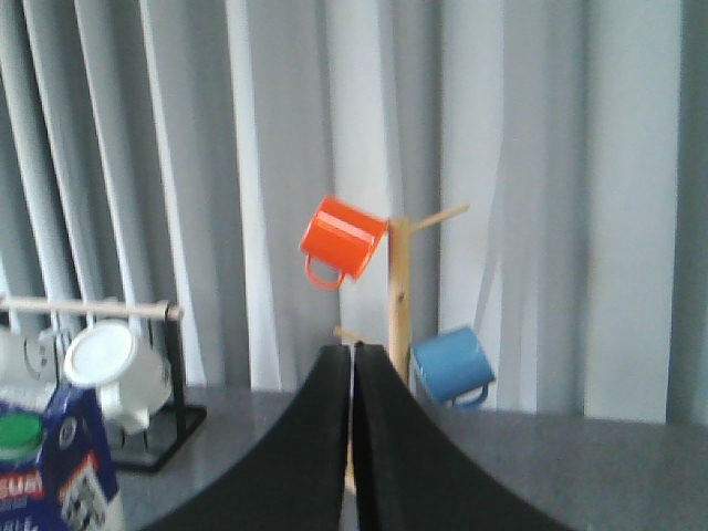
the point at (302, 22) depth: 26 in
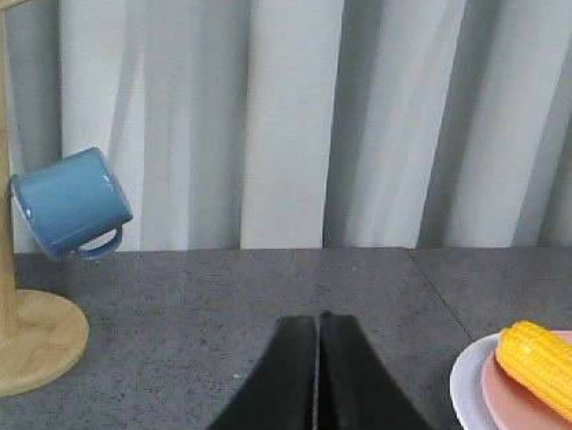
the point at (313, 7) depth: 25 in
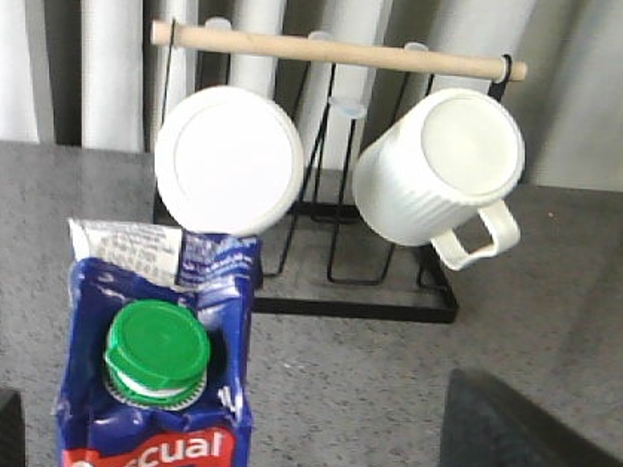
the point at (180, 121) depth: 16 in
